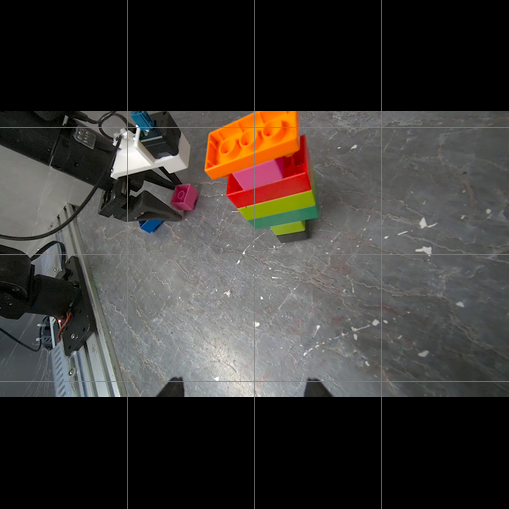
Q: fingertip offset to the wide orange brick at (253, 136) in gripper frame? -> right 0.003 metres / up 0.097 metres / forward 0.093 metres
